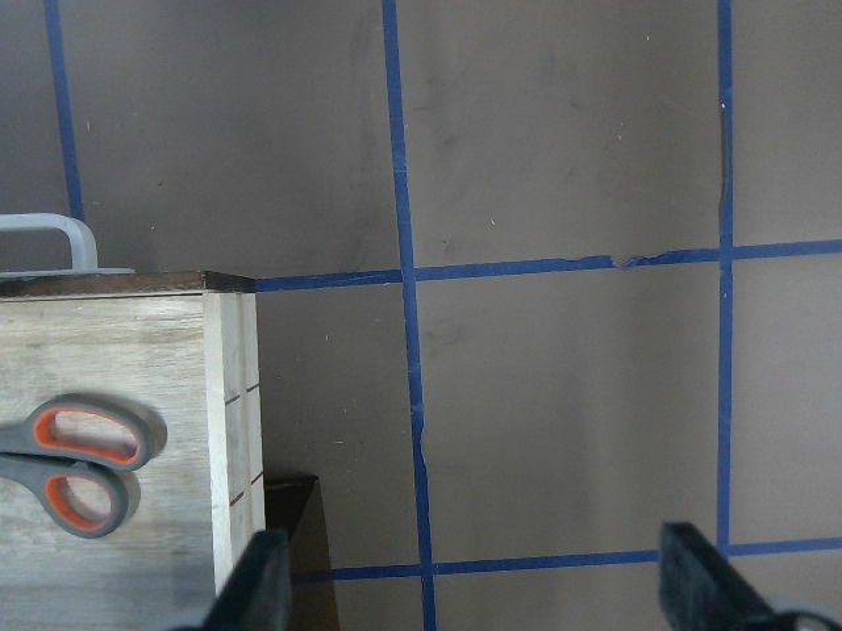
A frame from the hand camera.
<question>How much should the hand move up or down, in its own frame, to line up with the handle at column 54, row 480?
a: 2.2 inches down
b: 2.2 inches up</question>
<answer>a</answer>
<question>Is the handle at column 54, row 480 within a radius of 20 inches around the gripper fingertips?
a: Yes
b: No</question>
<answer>a</answer>
